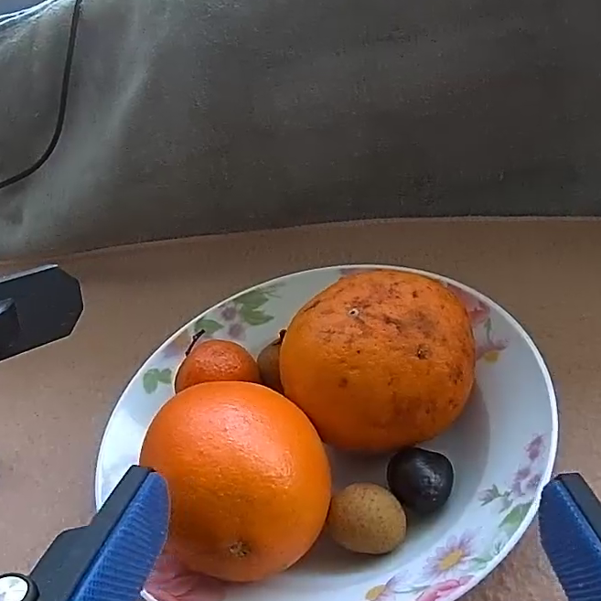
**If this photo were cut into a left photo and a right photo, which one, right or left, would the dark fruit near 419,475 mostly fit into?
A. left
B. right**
B

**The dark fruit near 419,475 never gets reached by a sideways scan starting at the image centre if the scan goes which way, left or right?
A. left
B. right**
A

